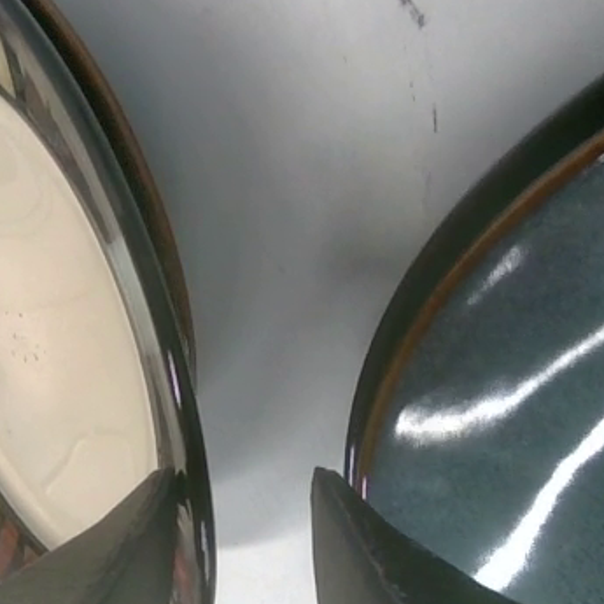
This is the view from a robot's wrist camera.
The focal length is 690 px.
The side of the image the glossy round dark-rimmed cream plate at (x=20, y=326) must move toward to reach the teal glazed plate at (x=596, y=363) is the right.
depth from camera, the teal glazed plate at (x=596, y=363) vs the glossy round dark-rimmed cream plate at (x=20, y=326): closer
